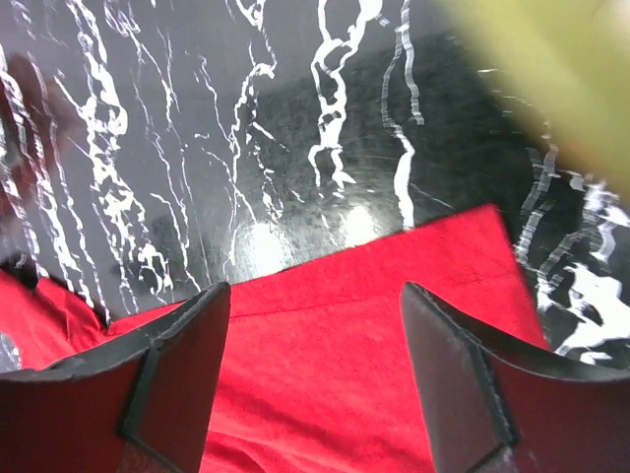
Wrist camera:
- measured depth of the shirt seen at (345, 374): 26.3 centimetres
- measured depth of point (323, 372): 27.1 centimetres
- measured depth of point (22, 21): 33.0 centimetres
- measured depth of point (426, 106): 19.9 centimetres
